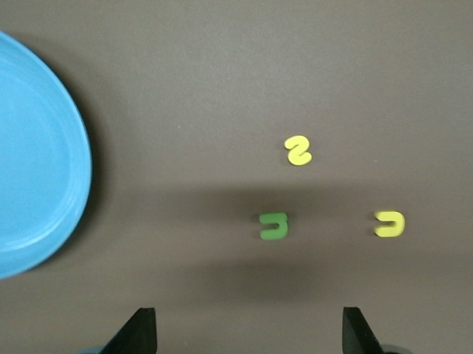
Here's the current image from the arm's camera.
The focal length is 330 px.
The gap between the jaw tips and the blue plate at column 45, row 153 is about 21.6 cm.
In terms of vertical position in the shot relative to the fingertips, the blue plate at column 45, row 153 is further up.
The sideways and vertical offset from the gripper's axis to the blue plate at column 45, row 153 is 17.1 cm left and 8.5 cm up.
